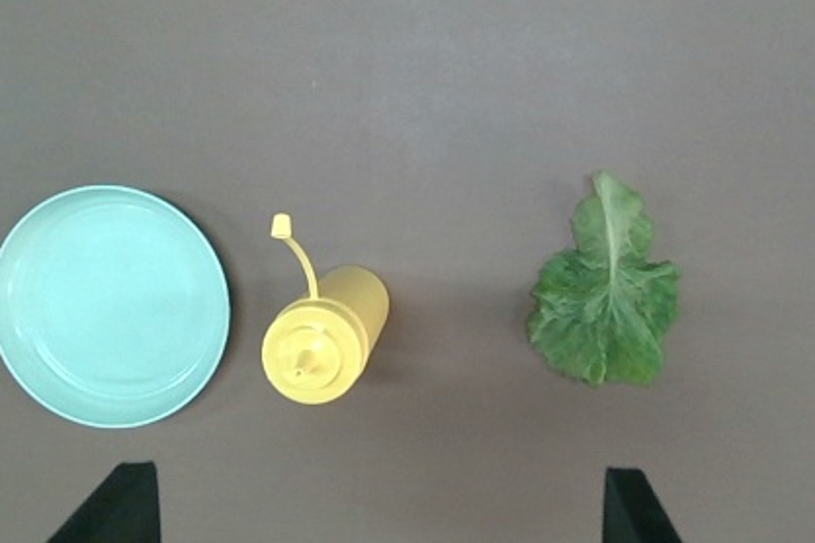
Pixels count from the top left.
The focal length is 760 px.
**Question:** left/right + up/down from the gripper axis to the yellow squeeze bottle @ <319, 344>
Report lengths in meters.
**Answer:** It's 0.06 meters left and 0.05 meters down.

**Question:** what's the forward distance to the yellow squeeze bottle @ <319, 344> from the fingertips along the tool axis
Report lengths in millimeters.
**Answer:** Roughly 281 millimeters.

